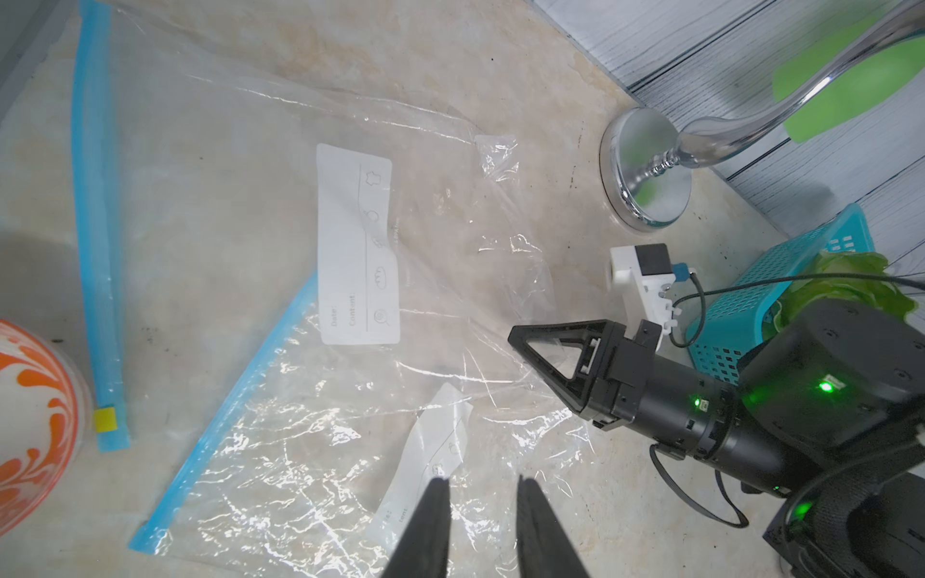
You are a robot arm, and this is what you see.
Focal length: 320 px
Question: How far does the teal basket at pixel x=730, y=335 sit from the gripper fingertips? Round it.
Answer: Around 41 centimetres.

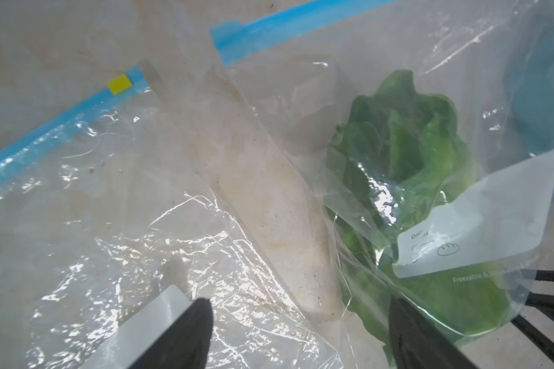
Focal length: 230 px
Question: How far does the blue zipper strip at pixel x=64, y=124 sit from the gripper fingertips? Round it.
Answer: Around 19 centimetres.

